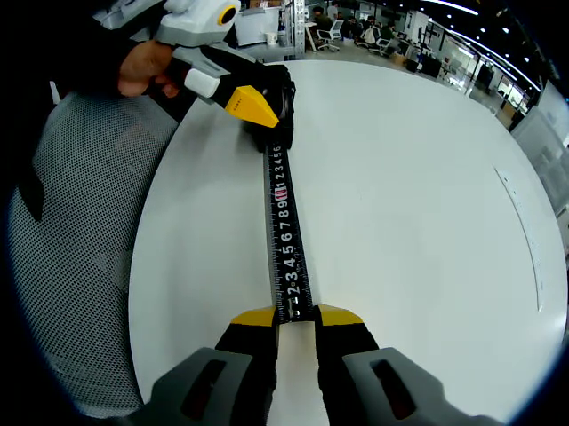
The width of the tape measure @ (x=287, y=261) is 2.3 centimeters.
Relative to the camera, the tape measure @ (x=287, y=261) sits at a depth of 12.5 centimeters.
